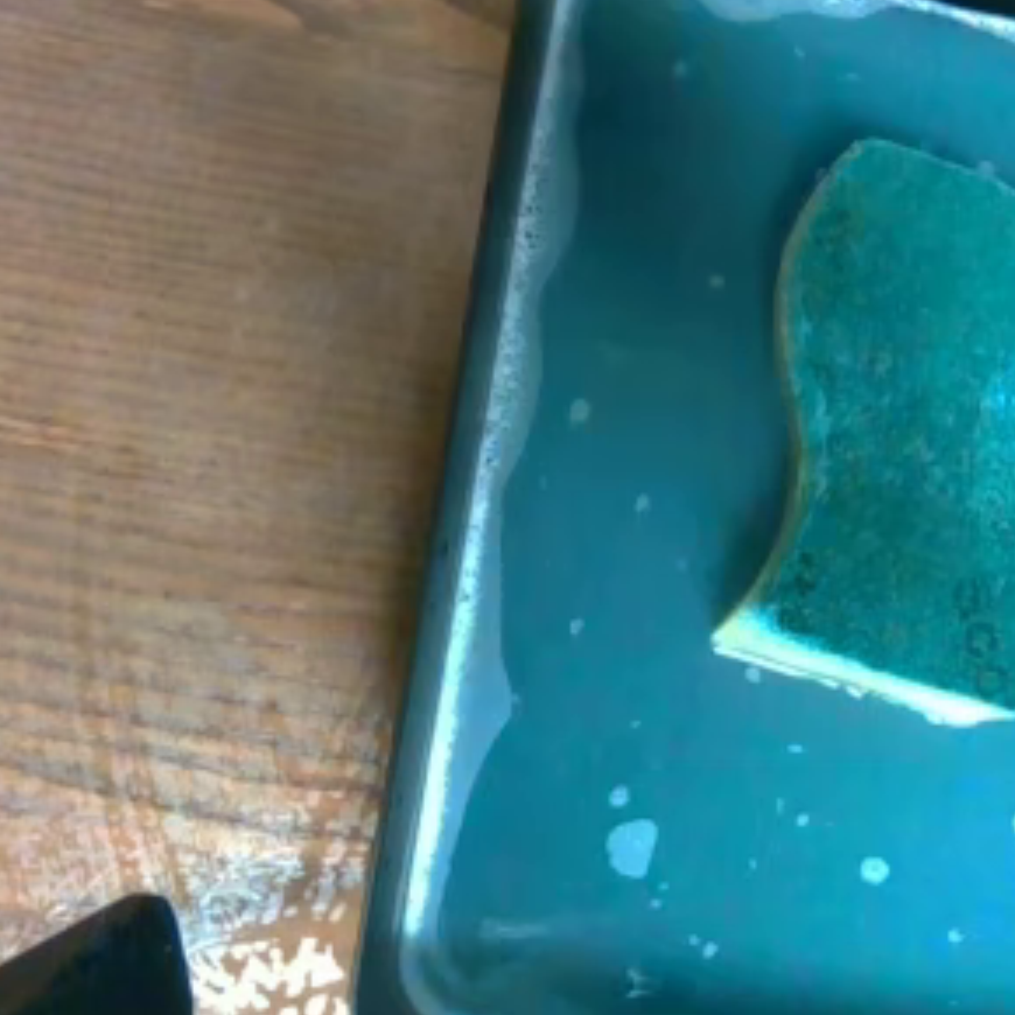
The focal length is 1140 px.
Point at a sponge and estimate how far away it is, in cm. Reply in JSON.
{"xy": [904, 600], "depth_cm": 24.1}
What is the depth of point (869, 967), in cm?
25.5
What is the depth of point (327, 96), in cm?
25.9
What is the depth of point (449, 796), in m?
0.244
